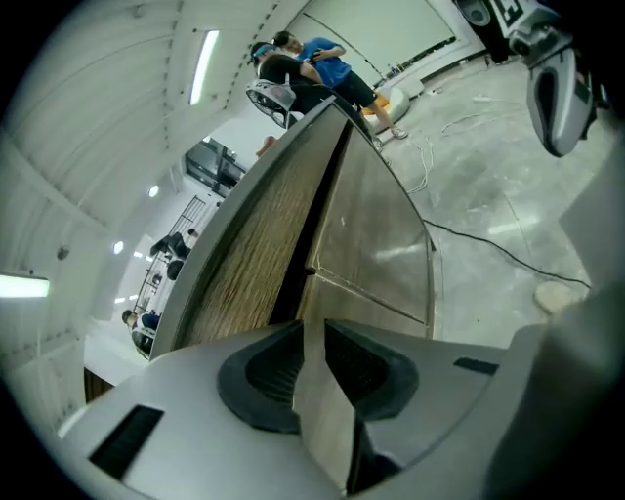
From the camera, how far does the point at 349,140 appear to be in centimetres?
24.4

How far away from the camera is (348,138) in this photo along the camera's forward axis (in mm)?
250

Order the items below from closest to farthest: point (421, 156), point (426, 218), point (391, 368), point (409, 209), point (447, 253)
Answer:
point (391, 368), point (409, 209), point (447, 253), point (426, 218), point (421, 156)

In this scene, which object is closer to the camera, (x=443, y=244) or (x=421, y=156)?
(x=443, y=244)

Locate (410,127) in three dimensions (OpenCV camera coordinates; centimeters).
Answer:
(105.9, -132.7, 114.5)

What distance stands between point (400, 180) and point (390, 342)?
4.220 feet

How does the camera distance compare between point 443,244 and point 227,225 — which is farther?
point 443,244

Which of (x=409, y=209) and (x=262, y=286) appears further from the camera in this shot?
(x=409, y=209)

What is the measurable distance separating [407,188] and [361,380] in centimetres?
118.7

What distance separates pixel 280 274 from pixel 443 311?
27.88 inches

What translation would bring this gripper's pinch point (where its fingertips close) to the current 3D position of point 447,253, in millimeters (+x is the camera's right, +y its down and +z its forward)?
(631, -36, 446)

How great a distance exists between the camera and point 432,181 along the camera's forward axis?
2.521 ft

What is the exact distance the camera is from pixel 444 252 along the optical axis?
0.570 meters

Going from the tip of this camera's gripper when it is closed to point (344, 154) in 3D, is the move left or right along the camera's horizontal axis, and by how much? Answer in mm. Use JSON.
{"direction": "right", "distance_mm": 44}

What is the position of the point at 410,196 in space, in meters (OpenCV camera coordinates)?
(0.670, -0.364, 0.871)

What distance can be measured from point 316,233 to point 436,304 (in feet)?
2.252

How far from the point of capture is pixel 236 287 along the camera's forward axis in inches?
4.26

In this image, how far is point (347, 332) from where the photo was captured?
90mm

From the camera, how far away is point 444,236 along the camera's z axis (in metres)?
0.598

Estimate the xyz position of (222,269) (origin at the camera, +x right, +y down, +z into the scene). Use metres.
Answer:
(-0.072, 0.015, 0.106)

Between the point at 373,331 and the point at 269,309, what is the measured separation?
3.25 inches

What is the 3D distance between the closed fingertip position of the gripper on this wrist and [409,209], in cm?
47.2

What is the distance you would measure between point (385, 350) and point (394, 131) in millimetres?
1941

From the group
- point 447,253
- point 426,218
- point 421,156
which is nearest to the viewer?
point 447,253

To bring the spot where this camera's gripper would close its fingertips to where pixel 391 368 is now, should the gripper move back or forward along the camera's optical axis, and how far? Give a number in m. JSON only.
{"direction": "back", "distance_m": 0.057}

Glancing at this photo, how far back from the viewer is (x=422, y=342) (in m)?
0.058

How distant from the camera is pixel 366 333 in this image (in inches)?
3.28
